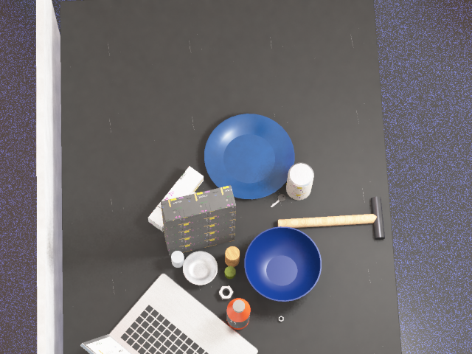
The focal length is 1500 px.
(1) From this vantage point, how far off is the box at (x=199, y=220)? Tell me briefly.
Solution: The camera is 3.65 metres from the box at (x=199, y=220).
(2) Depth of the bowl at (x=200, y=268) from the viewer? Tell me briefly.
Solution: Close to 3.88 metres.
(3) How far away does the can at (x=299, y=181) sit from the point where this was shot? Tell me briefly.
Solution: 3.83 metres, roughly.
(4) I need to know which of pixel (x=238, y=334) and pixel (x=418, y=199) is farther from the camera. Tell me briefly.
Solution: It's pixel (x=418, y=199).
